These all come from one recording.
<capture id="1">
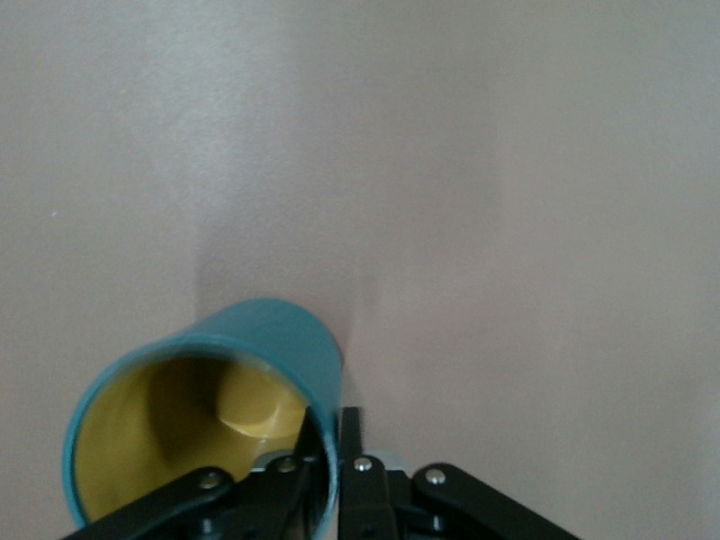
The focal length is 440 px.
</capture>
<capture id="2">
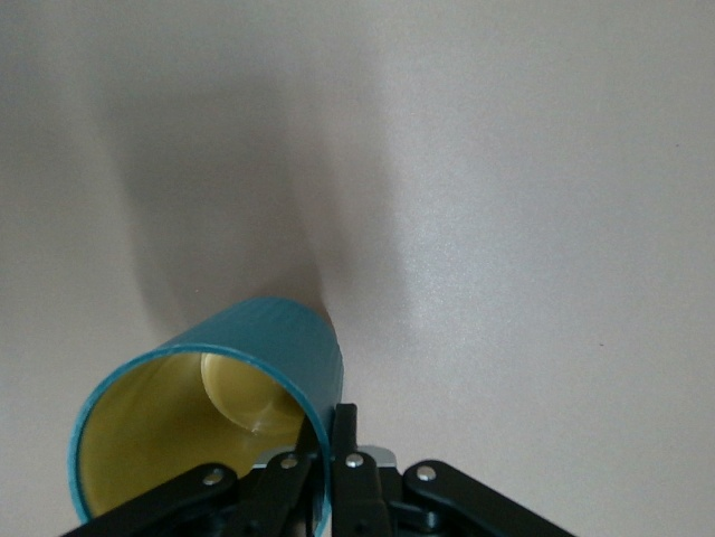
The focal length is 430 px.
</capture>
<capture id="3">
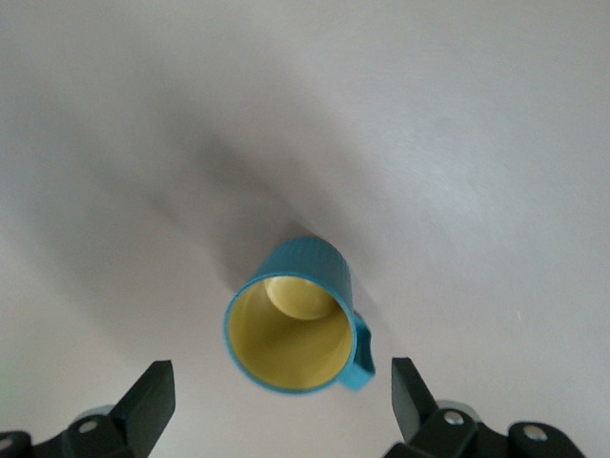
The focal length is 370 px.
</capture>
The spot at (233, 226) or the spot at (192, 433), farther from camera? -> spot at (192, 433)
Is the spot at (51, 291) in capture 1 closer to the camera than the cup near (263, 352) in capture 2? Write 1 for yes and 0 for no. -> 0
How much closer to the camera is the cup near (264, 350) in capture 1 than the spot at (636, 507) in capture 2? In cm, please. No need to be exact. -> 12
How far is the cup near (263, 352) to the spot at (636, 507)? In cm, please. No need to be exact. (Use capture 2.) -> 25
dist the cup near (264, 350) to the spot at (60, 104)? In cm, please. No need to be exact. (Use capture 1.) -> 17
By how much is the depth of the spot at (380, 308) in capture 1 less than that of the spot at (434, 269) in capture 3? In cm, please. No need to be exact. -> 7
